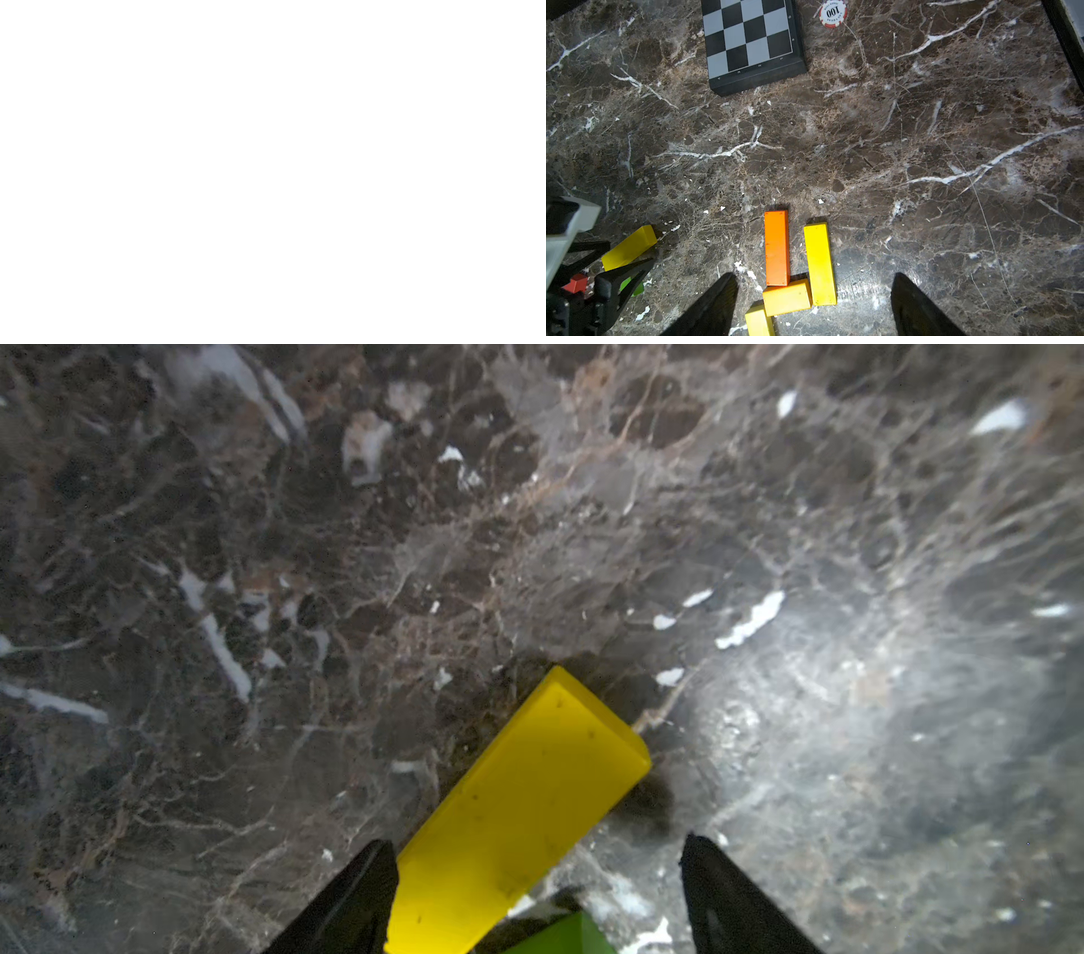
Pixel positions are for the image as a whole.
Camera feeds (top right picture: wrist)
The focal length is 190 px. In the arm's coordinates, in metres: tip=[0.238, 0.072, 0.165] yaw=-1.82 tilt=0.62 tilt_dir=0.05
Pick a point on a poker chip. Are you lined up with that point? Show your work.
Poker chip: at (833, 12)
Spot straight below the gripper: (837, 227)
Gap right in the picture ≈ -0.002 m
Gap up in the picture ≈ 0.289 m
Picture right, in the arm's axes = (cos(yaw), sin(yaw)) = (cos(-1.82), sin(-1.82)) = (-0.247, -0.969)
Picture up, in the arm's axes = (-sin(yaw), cos(yaw)) = (0.969, -0.247)
Move = gap right · picture right + gap up · picture up = -0.002 · (-0.247, -0.969) + 0.289 · (0.969, -0.247) = (0.281, -0.069) m
Target = tip + move = (0.238, 0.072) + (0.281, -0.069) = (0.519, 0.003) m
Distance to move = √(0.281² + (-0.069)²) = 0.289 m
Lined up (within 0.02 m)? 0.289 ≥ 0.02, so no
